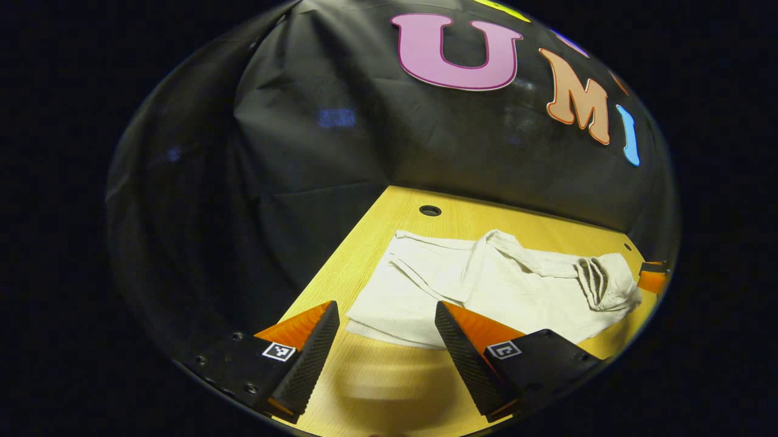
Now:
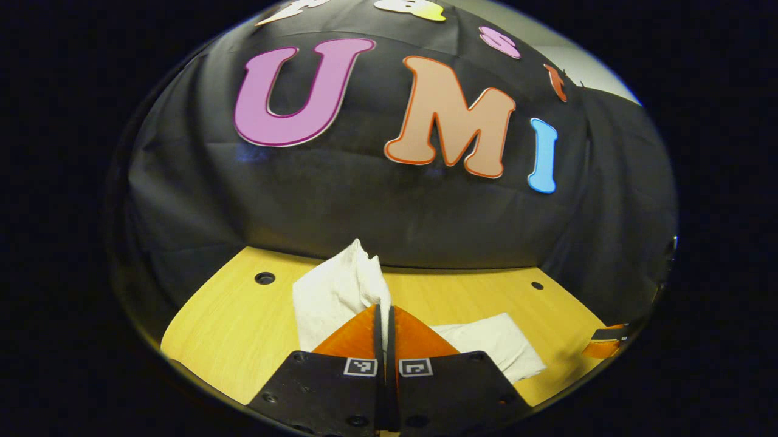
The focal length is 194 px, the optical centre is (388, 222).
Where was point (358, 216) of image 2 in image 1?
[524, 156]
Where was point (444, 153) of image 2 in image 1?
[578, 119]
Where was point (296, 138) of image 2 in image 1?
[481, 85]
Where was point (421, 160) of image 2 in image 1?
[567, 120]
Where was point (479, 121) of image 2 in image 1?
[592, 101]
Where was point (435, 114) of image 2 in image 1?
[569, 90]
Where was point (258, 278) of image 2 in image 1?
[421, 211]
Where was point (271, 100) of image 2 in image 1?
[445, 53]
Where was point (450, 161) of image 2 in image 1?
[581, 125]
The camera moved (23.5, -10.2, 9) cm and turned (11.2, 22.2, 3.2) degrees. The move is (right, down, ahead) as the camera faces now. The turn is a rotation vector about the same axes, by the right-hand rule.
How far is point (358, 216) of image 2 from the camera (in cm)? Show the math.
In image 1: (524, 156)
Lens distortion: too large to triangulate
Depth ≈ 44.5 cm
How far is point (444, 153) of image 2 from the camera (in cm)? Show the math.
In image 1: (578, 119)
Lens distortion: too large to triangulate
Depth ≈ 39.3 cm
